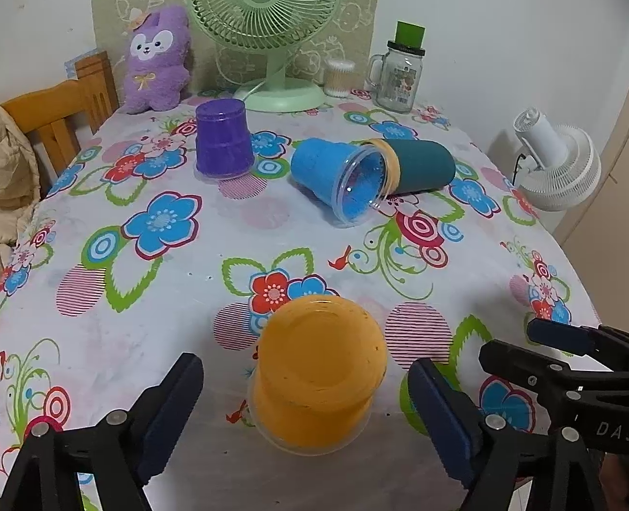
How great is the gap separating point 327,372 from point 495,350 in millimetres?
95

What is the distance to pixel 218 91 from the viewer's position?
1.775ft

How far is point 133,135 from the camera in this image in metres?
0.400

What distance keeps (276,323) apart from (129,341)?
5.60 inches

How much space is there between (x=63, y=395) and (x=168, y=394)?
16.8 cm

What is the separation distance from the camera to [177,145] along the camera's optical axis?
372 mm

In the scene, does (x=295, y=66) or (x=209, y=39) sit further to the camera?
(x=295, y=66)

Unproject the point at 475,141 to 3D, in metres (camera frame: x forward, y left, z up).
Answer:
(0.755, -0.484, 0.350)

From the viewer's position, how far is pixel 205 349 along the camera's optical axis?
0.190 m

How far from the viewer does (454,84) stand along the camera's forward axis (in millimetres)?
617

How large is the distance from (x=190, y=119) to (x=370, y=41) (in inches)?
16.57

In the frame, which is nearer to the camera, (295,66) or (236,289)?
(236,289)

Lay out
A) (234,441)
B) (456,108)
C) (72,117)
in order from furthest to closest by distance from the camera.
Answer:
1. (456,108)
2. (72,117)
3. (234,441)

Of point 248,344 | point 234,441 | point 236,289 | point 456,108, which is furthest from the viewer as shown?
point 456,108

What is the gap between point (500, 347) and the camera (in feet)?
0.427

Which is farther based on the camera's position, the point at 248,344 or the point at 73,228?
the point at 73,228

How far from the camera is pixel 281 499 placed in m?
0.129

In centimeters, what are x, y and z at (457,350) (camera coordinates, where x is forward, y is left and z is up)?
(20.6, -11.3, -7.3)

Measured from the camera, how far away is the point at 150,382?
16.7cm

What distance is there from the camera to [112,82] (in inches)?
18.15

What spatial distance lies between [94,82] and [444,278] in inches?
28.12

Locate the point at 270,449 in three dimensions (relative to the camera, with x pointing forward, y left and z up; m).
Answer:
(0.150, 0.026, -0.116)

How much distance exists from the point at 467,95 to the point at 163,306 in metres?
0.832
